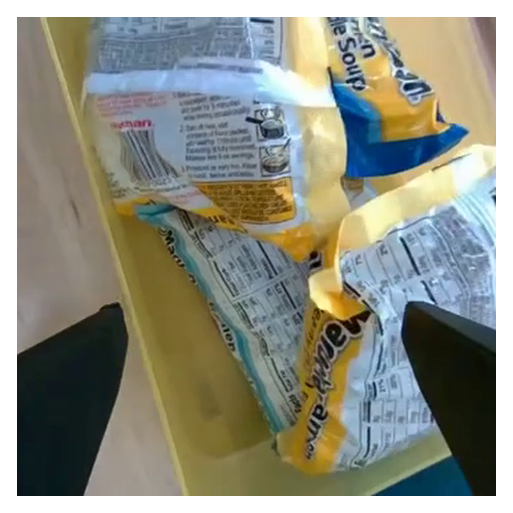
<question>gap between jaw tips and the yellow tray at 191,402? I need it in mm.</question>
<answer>127</answer>
